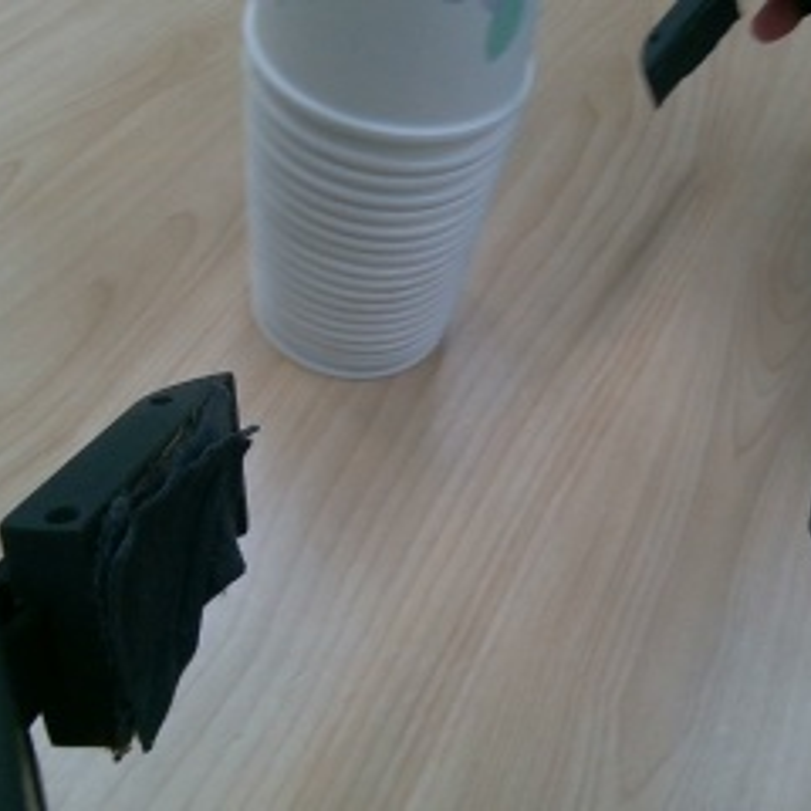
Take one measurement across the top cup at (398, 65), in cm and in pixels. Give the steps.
Physical span: about 6.1 cm
Edge pixels: (268, 65), (528, 65)
Span in pixels = 528 - 268 = 260 px
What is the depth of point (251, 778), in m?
0.185
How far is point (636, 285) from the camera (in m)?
0.304
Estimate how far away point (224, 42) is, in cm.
33.0
